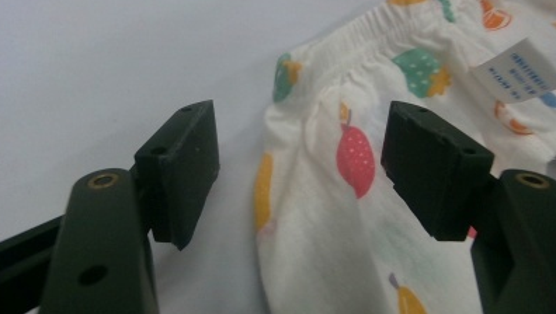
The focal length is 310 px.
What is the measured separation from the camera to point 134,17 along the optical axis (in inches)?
5.25

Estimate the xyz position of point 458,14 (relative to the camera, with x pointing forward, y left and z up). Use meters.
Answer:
(0.165, -0.100, 0.079)

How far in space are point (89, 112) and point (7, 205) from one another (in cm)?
4.0

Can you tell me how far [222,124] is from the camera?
0.124 m

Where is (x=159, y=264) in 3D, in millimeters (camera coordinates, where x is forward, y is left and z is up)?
(101, 39, -36)

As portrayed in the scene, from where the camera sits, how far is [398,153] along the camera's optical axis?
102 mm

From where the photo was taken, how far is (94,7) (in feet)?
0.432

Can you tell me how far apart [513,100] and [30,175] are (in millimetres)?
182

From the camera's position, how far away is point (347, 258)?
10.3cm

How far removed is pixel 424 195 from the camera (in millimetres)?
90

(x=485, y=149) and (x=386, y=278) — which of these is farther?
(x=386, y=278)

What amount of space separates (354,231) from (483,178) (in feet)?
0.139

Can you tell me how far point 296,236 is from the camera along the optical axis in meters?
0.107

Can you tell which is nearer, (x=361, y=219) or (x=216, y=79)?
(x=361, y=219)

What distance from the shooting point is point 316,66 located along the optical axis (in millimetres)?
129

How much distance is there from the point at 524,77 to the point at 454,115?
32mm
